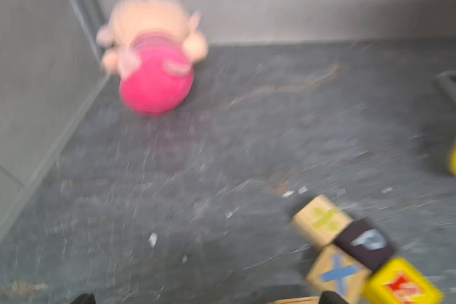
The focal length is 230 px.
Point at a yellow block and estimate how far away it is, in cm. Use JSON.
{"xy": [319, 220], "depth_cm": 18.5}
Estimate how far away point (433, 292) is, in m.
0.146
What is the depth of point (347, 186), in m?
0.214
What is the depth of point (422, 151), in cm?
22.7
